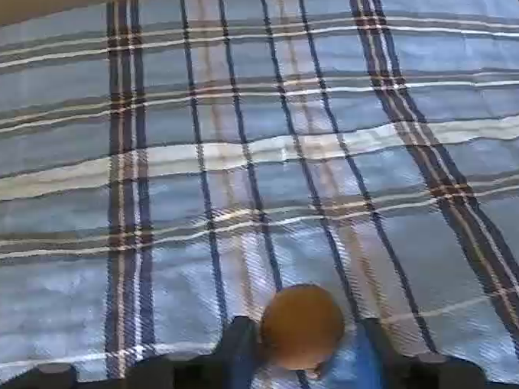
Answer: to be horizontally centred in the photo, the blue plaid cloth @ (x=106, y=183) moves right.
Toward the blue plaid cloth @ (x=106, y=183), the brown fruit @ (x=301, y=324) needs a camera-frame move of 81 mm to the left, 41 mm up and 71 mm forward.
